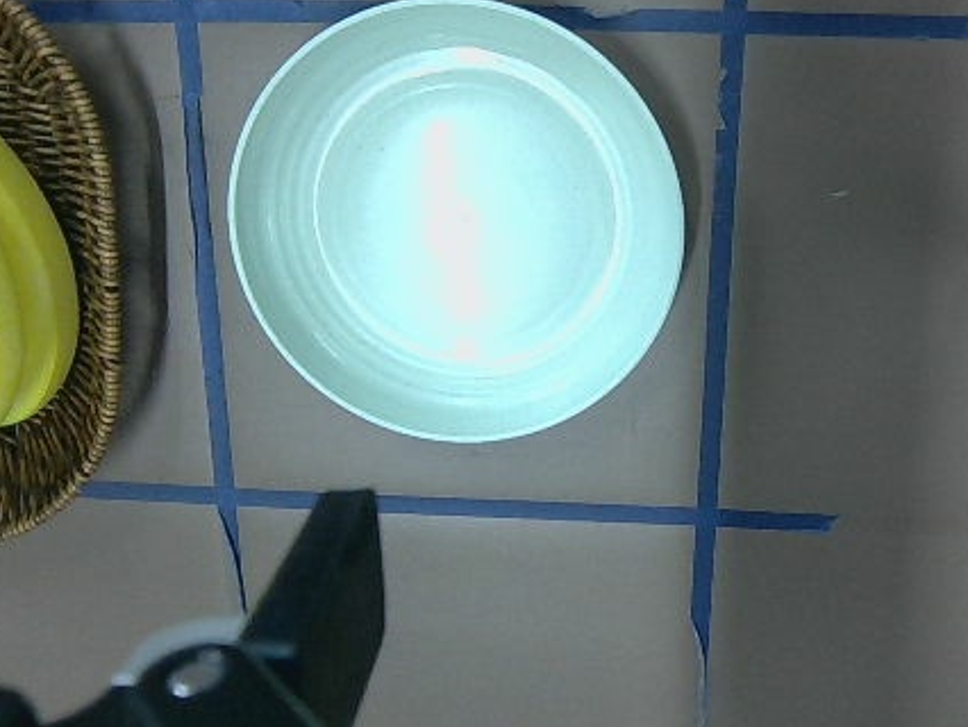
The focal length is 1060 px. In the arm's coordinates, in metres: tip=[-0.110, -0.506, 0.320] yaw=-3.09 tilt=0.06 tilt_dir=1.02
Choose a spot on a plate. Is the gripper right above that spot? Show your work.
Plate: pixel (457, 201)
Going straight down, the gripper lands at: (687, 159)
Error right in the image ≈ -0.102 m
Error up in the image ≈ -0.017 m
Image right, in the arm's axes = (cos(yaw), sin(yaw)) = (cos(-3.09), sin(-3.09)) = (-0.999, -0.052)
Image up, in the arm's axes = (-sin(yaw), cos(yaw)) = (0.052, -0.999)
Move = error right · image right + error up · image up = -0.102 · (-0.999, -0.052) + (-0.017) · (0.052, -0.999) = (0.101, 0.022) m
Target = tip + move = (-0.110, -0.506) + (0.101, 0.022) = (-0.009, -0.484) m
Distance to move = √(0.101² + 0.022²) = 0.103 m
Lined up (within 0.02 m)? 0.103 ≥ 0.02, so no
